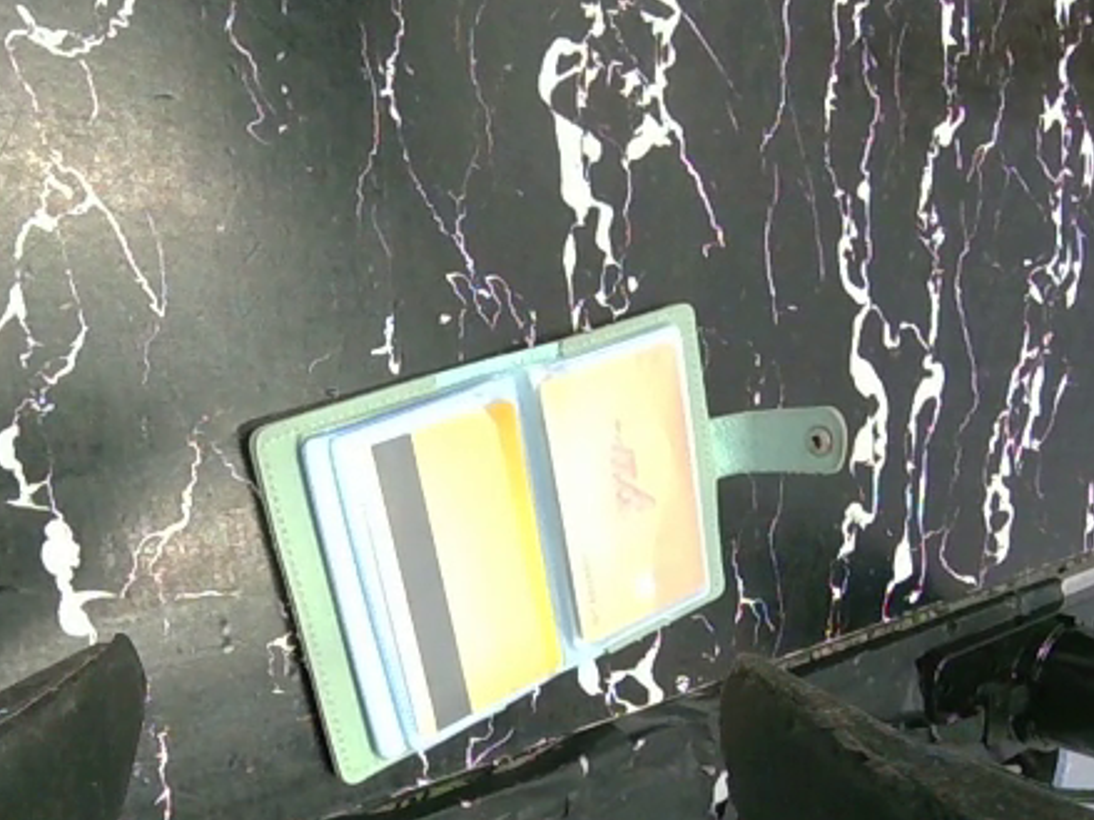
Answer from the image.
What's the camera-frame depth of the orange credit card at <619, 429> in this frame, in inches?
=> I'd estimate 12.0 in.
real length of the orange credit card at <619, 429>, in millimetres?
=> It comes to about 88 mm.
